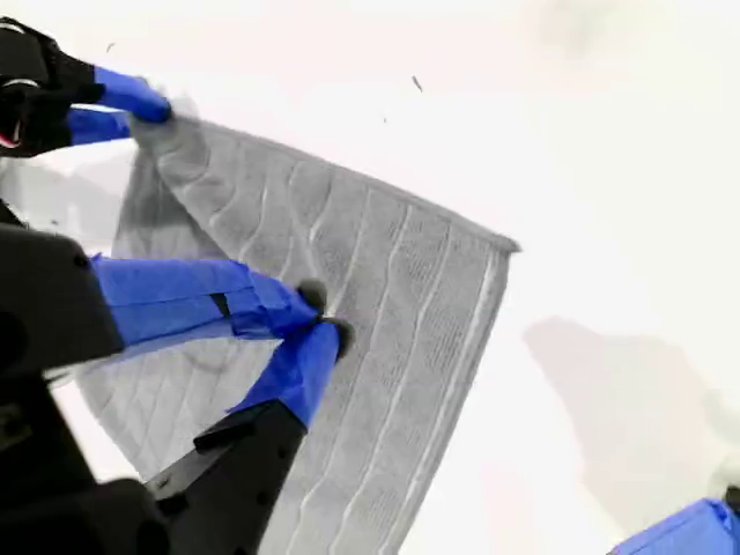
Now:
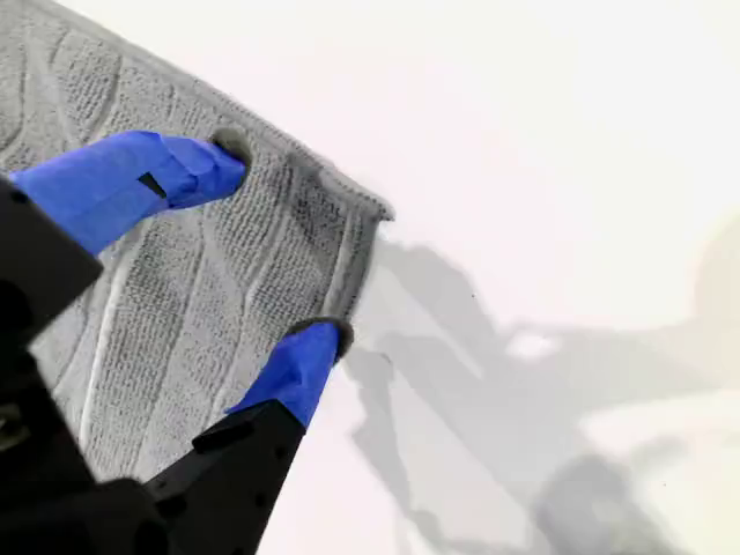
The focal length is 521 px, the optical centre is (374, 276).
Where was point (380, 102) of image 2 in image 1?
[522, 187]
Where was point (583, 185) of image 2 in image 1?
[673, 227]
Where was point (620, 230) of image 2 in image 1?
[704, 254]
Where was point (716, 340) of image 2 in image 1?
out of view
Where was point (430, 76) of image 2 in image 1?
[557, 168]
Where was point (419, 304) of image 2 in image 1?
[559, 322]
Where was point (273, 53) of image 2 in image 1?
[444, 164]
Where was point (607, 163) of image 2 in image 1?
[688, 211]
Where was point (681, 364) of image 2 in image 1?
out of view
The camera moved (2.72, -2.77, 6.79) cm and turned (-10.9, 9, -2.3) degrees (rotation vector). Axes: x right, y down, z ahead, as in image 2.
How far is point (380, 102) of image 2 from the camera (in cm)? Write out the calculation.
In image 1: (522, 187)
Lens distortion: small
Without the rotation = (522, 187) rotated by (10.9, -9, 2.3) degrees = (447, 90)
Shift in x = 447 - 380 = 67 px
Pixels from centre = 447 - 374 = 73 px
Depth = (focal length * move right - pixels from centre * move ahead) / shift = (521 * 2.72 - 73 * 6.79) / 67 = (1417.12 - 495.67) / 67 = 921.45 / 67 = 13.8 cm
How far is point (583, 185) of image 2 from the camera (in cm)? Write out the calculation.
In image 1: (673, 227)
Lens distortion: small
Without the rotation = (673, 227) rotated by (10.9, -9, 2.3) degrees = (584, 142)
Shift in y = 142 - 185 = -43 px
Pixels from centre = 142 - 276 = -134 px
Depth = (focal length * move down - pixels from centre * move ahead) / shift = (521 * (-2.77) - (-134) * 6.79) / (-43) = (-1443.17 - (-909.86)) / (-43) = -533.31 / (-43) = 12.4 cm
